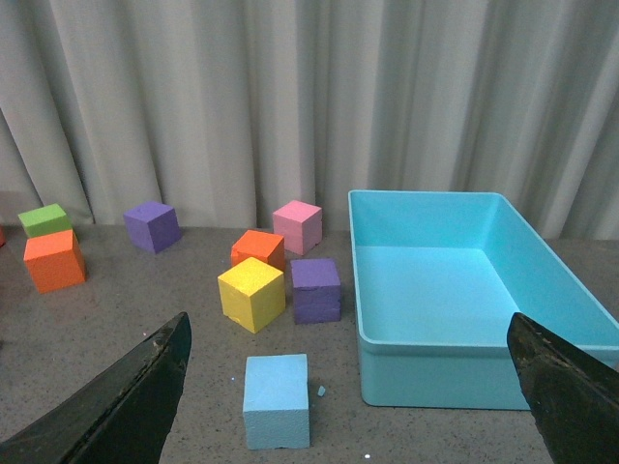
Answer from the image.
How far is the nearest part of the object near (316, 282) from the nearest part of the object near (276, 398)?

3.9 inches

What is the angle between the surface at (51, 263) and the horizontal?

85°

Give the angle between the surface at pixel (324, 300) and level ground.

90°

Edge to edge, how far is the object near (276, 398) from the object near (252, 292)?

3.4 inches

